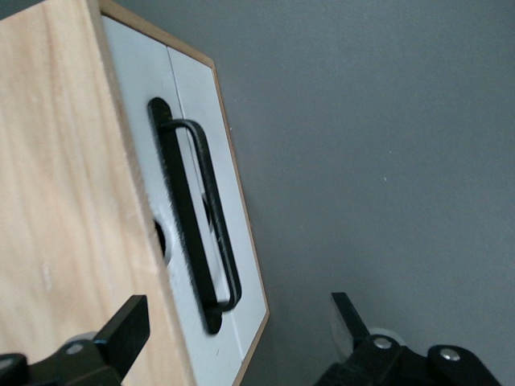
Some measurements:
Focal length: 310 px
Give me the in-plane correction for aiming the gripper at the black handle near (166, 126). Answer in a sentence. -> Move 0.064 m left and 0.110 m up to align with the black handle near (166, 126).
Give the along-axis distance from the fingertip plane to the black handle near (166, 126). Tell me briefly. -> Approx. 0.095 m.
